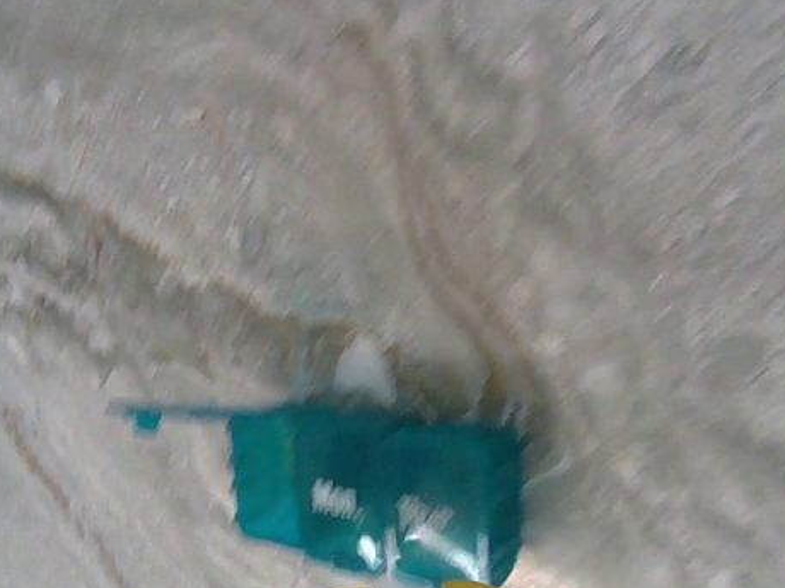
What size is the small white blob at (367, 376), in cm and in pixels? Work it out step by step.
Actual size ≈ 1.6 cm
Edge pixels: (362, 396), (376, 344)
Apparent size = √((376 - 362)² + (396 - 344)²) = 54 px
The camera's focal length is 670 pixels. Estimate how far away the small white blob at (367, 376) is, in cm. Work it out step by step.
Depth = focal length × actual size / apparent size = 670 × 1.6 / 54 = 19.9 cm
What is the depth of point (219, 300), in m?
0.223
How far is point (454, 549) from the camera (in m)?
0.155
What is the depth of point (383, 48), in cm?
17.4
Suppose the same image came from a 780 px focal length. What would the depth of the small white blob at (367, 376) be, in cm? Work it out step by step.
Depth = focal length × actual size / apparent size = 780 × 1.6 / 54 = 23.1 cm
